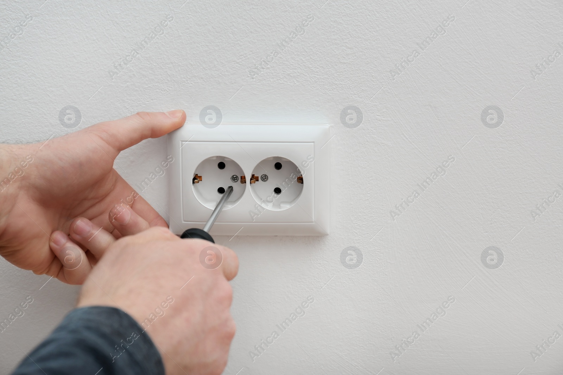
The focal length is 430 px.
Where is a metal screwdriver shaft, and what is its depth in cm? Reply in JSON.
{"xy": [210, 221], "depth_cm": 30.2}
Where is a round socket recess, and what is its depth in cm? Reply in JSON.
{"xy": [217, 181], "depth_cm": 32.5}
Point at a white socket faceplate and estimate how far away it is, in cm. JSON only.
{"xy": [249, 160], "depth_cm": 30.9}
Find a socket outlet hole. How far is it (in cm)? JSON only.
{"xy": [277, 183], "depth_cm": 32.3}
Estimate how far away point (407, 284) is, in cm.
33.0
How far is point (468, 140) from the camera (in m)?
0.317
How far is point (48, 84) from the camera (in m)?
0.320
